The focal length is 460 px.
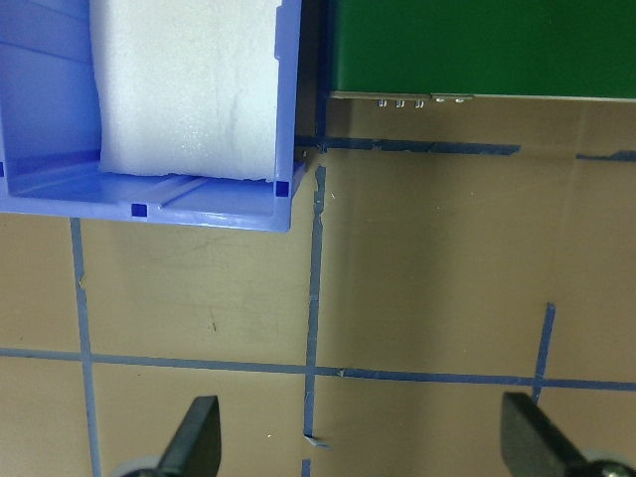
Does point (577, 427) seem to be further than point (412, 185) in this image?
Yes

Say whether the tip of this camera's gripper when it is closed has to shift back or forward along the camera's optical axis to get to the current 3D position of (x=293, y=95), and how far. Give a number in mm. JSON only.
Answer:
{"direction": "forward", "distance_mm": 133}

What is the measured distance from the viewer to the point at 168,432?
513mm

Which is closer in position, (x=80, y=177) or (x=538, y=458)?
(x=538, y=458)

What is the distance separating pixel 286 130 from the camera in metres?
0.297

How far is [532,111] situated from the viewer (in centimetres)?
41.6

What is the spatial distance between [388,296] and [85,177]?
0.296 m

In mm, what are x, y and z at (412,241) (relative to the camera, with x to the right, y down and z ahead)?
(89, 4, 450)

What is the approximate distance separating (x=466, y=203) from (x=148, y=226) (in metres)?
0.310

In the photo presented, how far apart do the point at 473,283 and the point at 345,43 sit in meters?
0.261

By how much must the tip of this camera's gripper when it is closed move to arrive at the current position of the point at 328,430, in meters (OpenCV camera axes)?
(-0.005, 0.154, 0.346)

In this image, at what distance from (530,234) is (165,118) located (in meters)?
0.353

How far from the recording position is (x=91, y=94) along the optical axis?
391 mm

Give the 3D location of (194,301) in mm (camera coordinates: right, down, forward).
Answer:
(-131, 65, 472)

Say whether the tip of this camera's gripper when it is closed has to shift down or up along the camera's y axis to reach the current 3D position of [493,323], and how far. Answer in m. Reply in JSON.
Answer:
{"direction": "down", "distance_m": 0.029}

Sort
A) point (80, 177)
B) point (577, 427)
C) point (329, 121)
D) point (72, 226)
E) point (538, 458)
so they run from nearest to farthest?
point (538, 458) → point (80, 177) → point (329, 121) → point (72, 226) → point (577, 427)

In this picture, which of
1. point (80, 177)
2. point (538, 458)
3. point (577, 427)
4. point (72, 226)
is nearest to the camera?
point (538, 458)

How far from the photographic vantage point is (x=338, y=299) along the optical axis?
46.7 centimetres

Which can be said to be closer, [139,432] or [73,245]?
[73,245]

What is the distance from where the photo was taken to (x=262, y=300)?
0.469 metres

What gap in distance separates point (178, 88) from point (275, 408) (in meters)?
0.340

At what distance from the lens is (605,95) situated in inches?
13.59

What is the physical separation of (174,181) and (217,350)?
0.634 feet

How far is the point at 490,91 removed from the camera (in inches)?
13.60

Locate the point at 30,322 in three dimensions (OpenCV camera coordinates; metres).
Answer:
(-0.307, 0.089, 0.482)

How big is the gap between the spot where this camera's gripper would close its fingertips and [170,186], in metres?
0.266

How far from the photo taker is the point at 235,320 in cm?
47.6
